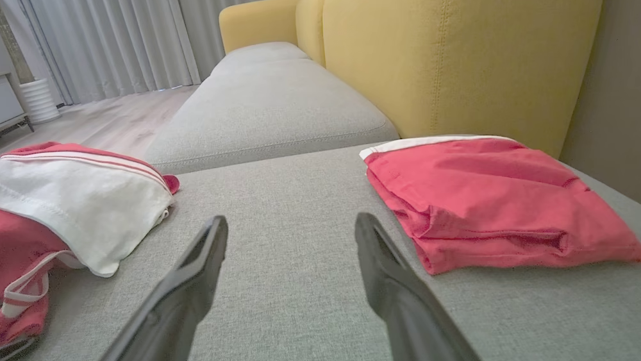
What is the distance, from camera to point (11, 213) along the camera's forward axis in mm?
203

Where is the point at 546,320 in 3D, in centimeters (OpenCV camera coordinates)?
(13.4, 8.3, 19.4)

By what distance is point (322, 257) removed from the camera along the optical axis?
24.3cm

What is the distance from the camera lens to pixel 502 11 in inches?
21.21

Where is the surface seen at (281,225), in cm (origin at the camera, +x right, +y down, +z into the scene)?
(-3.5, 4.1, 28.2)

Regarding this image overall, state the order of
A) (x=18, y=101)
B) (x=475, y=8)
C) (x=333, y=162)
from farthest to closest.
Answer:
(x=18, y=101)
(x=475, y=8)
(x=333, y=162)

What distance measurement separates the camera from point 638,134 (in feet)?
1.837

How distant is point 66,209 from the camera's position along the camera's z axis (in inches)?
8.71

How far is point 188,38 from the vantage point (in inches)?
126.98

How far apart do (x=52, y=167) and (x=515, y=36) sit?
2.179ft

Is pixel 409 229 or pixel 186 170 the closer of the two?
pixel 409 229

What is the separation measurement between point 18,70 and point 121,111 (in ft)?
3.117

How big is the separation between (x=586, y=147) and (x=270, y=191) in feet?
2.118

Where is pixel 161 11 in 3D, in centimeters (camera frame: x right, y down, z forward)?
(-159.2, -170.0, 308.4)

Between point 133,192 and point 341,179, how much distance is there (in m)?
0.212

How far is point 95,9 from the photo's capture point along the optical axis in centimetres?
296.6

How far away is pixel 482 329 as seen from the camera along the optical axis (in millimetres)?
190

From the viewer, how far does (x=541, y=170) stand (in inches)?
10.81

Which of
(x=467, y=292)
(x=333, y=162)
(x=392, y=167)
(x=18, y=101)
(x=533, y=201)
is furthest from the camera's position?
(x=18, y=101)

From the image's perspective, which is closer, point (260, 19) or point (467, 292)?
point (467, 292)

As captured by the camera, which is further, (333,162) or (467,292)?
(333,162)

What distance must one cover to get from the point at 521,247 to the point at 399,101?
0.527m

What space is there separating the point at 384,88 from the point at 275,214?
571 millimetres
